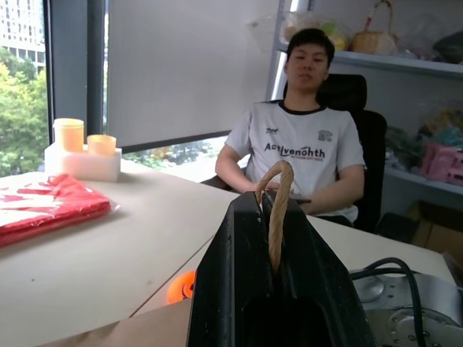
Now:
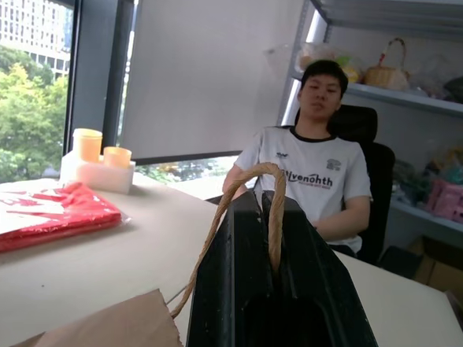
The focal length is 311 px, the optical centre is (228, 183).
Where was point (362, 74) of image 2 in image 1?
[349, 41]
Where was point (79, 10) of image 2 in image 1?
out of view
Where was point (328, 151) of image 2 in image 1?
[319, 122]
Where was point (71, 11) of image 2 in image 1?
out of view
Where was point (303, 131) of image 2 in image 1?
[292, 103]
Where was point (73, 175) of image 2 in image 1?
[58, 167]
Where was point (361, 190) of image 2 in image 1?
[354, 159]
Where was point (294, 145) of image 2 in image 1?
[284, 119]
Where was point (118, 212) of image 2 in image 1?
[107, 200]
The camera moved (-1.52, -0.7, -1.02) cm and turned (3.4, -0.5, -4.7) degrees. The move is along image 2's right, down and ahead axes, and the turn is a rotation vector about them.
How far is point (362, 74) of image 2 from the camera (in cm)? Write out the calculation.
Same point in image 1: (349, 41)
Lens distortion: small
Without the rotation = (349, 41) rotated by (-3.4, 0.5, 4.7) degrees = (359, 72)
Disparity in x = 359 − 362 = -3 px, too small to triangulate
Depth by eye ≈ 143.0 cm
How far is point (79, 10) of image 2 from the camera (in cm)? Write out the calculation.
Same point in image 1: out of view, so can't triangulate
Depth by eye ≈ 97.4 cm
